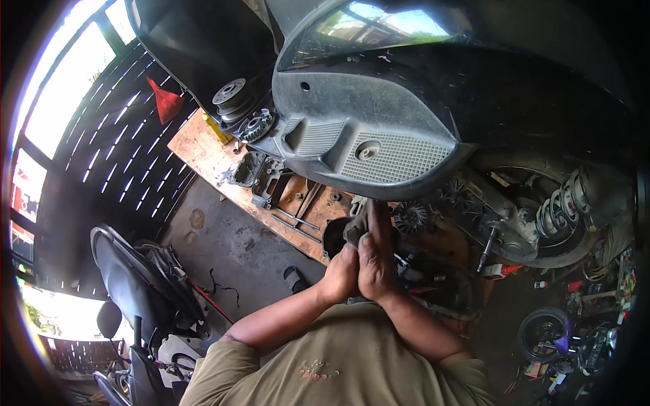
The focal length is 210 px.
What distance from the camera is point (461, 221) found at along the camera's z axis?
419 mm

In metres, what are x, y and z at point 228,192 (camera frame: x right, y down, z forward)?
(-0.382, -0.046, 0.724)

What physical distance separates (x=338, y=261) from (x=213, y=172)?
71.3 cm

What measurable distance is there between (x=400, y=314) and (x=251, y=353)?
25.3cm

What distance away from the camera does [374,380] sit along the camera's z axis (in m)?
0.182

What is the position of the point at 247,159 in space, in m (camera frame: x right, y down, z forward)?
(-0.309, -0.169, 0.732)

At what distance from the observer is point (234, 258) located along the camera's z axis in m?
1.345

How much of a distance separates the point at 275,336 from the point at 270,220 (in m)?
0.427

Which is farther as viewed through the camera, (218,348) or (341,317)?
(341,317)

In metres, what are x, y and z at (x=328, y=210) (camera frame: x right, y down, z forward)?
(-0.006, 0.019, 0.667)

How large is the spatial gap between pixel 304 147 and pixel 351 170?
110mm

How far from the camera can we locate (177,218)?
146.9 cm

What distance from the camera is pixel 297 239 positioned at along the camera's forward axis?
2.091 feet

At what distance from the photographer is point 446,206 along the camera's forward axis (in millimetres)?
428

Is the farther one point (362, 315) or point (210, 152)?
point (210, 152)

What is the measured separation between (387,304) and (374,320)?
79 mm

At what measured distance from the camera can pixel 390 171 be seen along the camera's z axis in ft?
0.617

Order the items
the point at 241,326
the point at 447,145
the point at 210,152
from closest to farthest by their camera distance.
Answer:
the point at 447,145 → the point at 241,326 → the point at 210,152

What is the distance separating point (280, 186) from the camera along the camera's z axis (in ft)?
2.300

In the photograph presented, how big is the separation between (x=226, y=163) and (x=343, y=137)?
0.693 meters

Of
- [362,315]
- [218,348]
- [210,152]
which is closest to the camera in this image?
[218,348]

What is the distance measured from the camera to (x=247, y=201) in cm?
68.9
